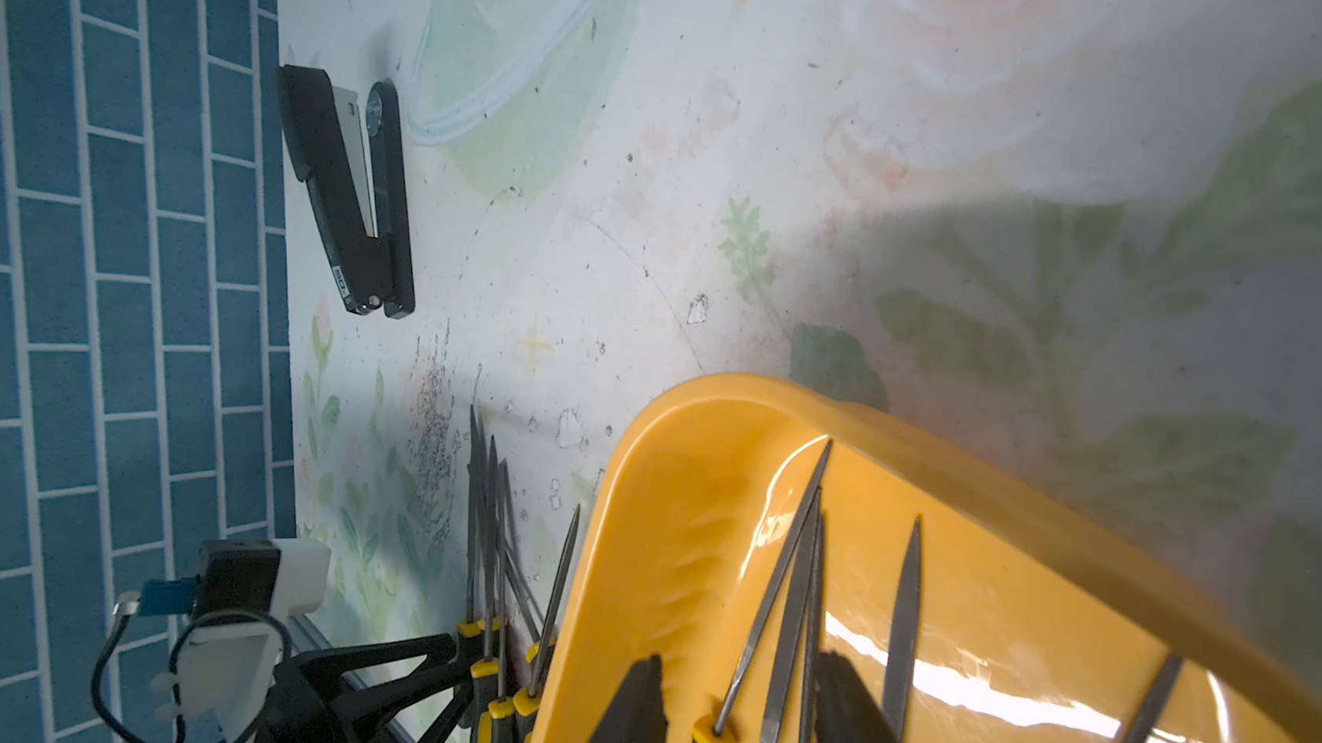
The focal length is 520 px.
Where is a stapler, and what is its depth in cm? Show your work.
Position in the image: (358, 206)
Endpoints: (338, 88), (357, 314)
Apparent size = sqrt((357 - 338)**2 + (314 - 88)**2) = 227 px
Actual size ~ 14.2 cm
Distance from the camera = focal length * actual size / apparent size = 520 * 14.2 / 227 = 32.5 cm
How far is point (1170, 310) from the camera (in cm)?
12.3
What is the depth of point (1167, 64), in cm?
12.2
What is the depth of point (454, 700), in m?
0.288
